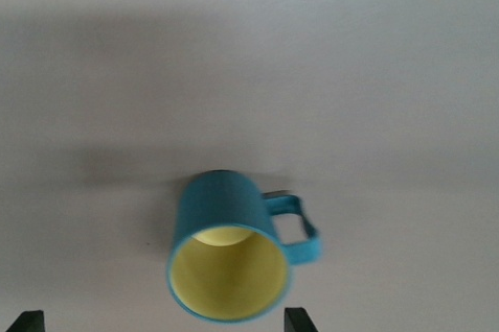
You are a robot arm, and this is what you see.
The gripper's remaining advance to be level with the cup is 0.17 meters.
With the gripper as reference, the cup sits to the right.
